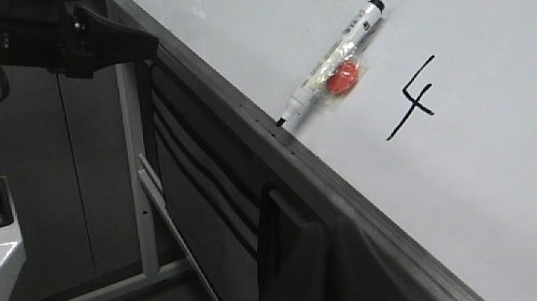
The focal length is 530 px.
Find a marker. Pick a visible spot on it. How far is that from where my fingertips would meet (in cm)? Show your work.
Where the fingertips would meet: pixel (334, 260), depth ~ 11.7 cm
Marker: pixel (344, 48), depth ~ 41.7 cm
Forward = object depth - fingertip depth = 41.7 - 11.7 = 30.0 cm
Right of the fingertips ~ 1.0 cm
Down from the fingertips ~ -8.7 cm
Total distance = sqrt(forward**2 + right**2 + down**2) = sqrt(30.0**2 + 1.0**2 + (-8.7)**2) = 31.3 cm
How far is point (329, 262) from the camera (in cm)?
9.2
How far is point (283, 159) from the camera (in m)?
0.417
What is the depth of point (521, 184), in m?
0.306
